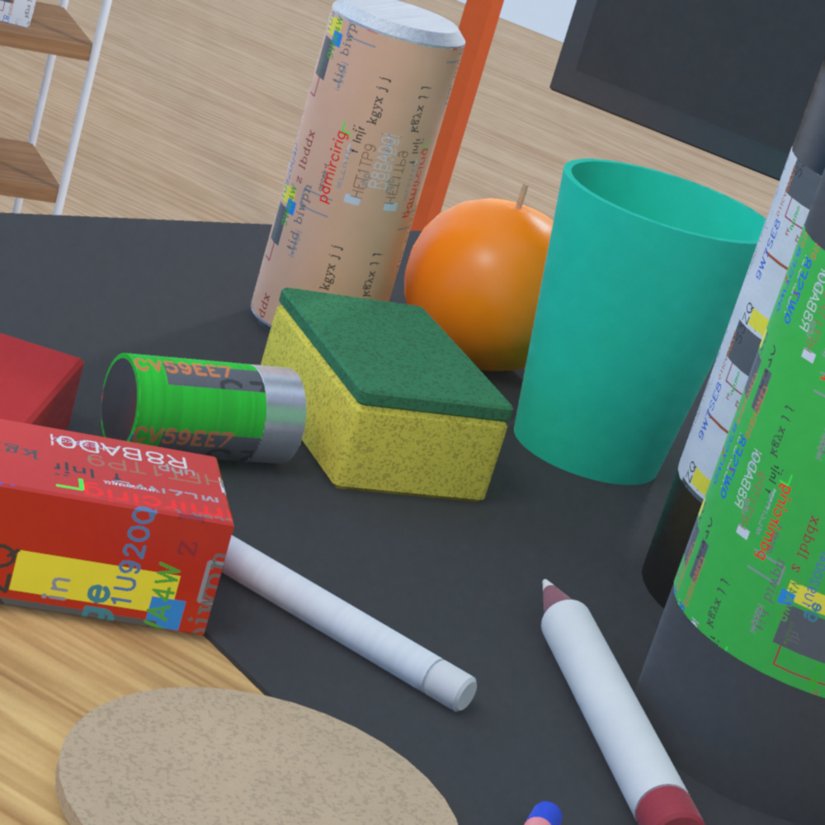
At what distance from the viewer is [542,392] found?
0.826m

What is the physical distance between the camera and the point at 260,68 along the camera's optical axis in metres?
4.477

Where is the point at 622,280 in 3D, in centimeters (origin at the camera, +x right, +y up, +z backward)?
(7.5, 4.8, -79.2)

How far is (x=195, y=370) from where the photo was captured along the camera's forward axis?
726 millimetres

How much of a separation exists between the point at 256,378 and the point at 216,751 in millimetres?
197

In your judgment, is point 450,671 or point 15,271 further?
point 15,271

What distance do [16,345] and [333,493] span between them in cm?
11.7

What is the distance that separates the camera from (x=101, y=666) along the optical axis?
0.600m

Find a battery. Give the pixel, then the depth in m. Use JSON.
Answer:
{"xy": [205, 407], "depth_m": 0.721}

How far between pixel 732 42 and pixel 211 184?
279.2 centimetres

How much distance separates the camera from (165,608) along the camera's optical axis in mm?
622

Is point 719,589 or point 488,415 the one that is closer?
point 719,589

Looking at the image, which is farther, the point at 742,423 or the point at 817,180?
the point at 817,180

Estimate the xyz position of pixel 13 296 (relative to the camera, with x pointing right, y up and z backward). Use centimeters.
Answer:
(-15.1, 4.4, -83.3)

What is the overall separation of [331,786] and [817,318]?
0.180 metres

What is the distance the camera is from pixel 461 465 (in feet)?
2.507

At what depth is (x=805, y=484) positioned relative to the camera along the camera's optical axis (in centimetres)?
59.9

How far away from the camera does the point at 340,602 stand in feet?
2.123

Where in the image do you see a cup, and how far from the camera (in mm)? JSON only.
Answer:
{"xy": [629, 316], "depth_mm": 796}
